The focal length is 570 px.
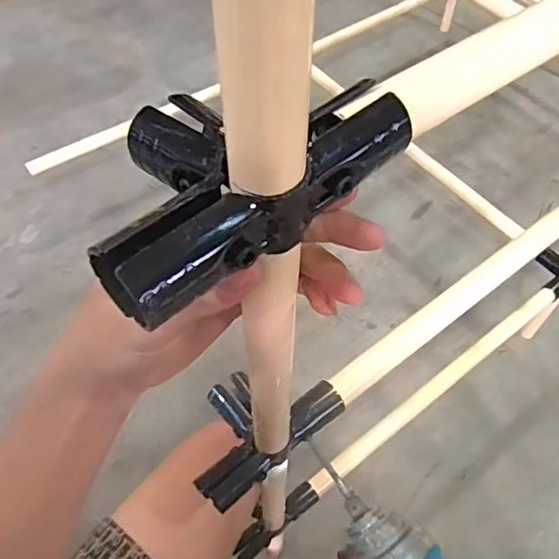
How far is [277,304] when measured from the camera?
10.39 inches

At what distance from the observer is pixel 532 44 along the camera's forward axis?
27.3 centimetres

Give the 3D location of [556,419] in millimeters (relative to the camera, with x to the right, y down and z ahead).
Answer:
(527, 266, 1048)

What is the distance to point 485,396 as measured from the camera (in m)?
1.057

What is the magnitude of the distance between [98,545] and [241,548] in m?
0.297

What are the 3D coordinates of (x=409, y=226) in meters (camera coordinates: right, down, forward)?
(0.296, -0.119, 1.268)

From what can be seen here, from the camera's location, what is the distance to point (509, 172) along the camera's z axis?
1382 millimetres

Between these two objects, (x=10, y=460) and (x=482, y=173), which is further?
(x=482, y=173)

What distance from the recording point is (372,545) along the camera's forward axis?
41.8 cm

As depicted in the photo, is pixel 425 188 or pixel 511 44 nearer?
pixel 511 44

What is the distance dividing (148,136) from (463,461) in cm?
91.3

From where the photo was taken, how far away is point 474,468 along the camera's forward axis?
977 mm

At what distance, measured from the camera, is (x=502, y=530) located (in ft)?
3.006

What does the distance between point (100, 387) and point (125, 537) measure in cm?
25.3

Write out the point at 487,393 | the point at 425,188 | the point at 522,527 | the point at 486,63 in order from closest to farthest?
the point at 486,63 → the point at 522,527 → the point at 487,393 → the point at 425,188

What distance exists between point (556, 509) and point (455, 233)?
0.588 m

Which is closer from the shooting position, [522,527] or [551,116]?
[522,527]

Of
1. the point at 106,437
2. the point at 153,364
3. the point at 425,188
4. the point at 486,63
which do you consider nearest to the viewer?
the point at 486,63

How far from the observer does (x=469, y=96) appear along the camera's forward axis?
25.4cm

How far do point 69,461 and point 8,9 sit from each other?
1.738 m

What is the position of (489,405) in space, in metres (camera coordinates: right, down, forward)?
(0.398, 0.238, 1.050)

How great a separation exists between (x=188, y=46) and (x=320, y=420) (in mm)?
1419

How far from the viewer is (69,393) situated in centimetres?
29.2
